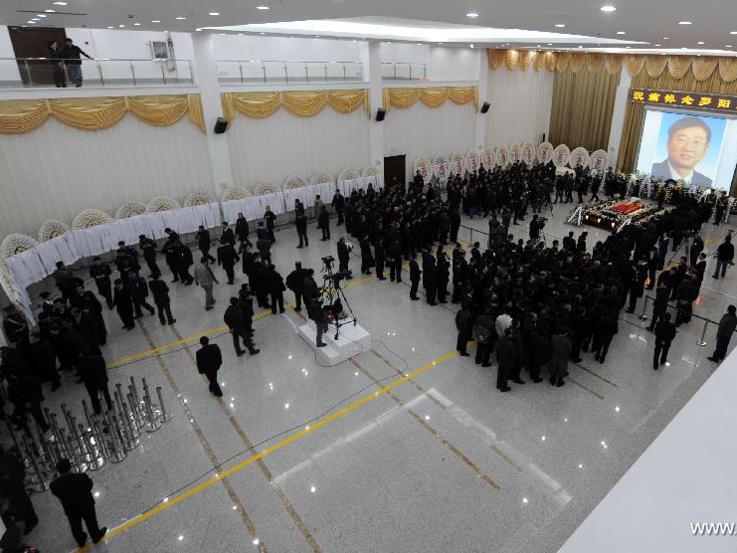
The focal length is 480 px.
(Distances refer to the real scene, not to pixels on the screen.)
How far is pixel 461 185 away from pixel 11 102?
41.1 feet

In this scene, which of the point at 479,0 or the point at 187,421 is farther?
the point at 187,421

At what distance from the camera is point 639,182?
1844 centimetres

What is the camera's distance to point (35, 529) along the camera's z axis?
5995 mm

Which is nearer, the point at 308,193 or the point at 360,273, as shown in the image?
the point at 360,273

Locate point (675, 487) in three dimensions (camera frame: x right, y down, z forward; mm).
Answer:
(929, 639, 1402)

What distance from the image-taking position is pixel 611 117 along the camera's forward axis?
20144mm

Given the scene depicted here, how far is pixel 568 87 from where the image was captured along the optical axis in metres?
21.8

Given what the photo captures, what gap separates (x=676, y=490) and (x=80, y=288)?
34.0 ft

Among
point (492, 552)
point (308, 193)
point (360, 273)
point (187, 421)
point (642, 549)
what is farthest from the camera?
point (308, 193)

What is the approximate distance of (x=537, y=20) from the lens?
806 centimetres

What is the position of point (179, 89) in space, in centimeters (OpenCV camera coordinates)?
(-514, -513, 1349)

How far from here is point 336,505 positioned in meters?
6.01

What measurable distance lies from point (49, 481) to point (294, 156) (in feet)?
38.7

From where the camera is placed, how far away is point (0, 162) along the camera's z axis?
11368mm

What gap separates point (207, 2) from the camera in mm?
7231

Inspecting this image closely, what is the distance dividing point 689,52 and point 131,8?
17.4 meters

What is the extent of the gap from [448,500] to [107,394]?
542 centimetres

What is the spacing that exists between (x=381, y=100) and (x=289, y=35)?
4701 mm

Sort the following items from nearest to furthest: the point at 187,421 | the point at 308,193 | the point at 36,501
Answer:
1. the point at 36,501
2. the point at 187,421
3. the point at 308,193

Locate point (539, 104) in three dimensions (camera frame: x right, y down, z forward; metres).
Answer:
(8.25, -8.25, 22.70)

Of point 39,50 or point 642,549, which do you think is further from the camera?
point 39,50

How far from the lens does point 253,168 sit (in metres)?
15.5
